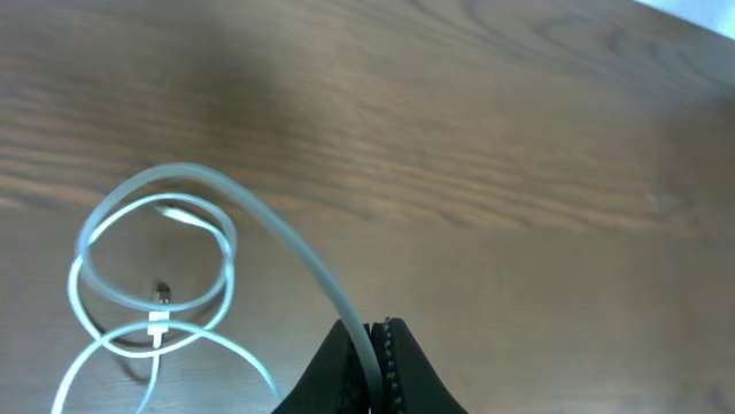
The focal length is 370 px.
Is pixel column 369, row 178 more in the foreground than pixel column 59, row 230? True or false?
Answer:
false
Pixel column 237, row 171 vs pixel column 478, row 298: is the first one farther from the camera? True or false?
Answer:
false
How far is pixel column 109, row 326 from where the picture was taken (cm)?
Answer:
The camera is 23.2 cm from pixel column 109, row 326.
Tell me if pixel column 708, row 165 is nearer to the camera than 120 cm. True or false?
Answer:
true
